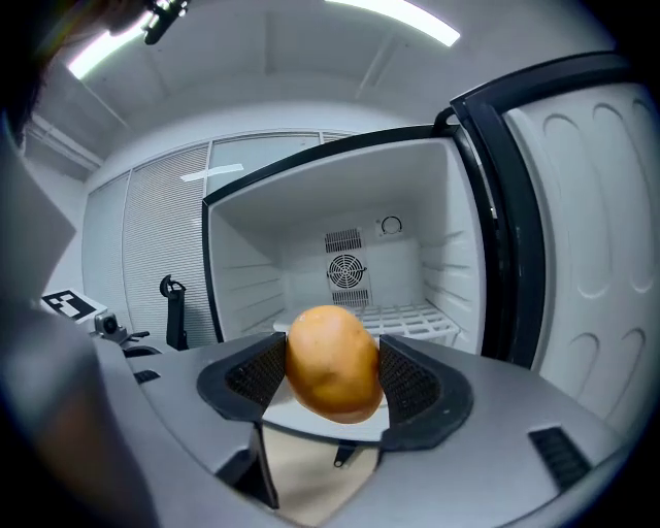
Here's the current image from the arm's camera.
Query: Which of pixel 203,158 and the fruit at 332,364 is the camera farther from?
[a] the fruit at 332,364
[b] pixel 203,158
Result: b
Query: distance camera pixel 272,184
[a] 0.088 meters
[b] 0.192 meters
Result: b
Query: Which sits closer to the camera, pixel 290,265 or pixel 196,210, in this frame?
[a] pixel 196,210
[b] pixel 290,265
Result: b
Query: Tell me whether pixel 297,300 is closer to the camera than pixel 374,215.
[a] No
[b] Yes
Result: a
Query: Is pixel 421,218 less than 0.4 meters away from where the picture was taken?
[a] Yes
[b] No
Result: a
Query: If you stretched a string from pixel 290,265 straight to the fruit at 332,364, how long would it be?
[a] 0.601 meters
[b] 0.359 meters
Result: b
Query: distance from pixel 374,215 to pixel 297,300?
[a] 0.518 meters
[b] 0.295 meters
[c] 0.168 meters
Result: b
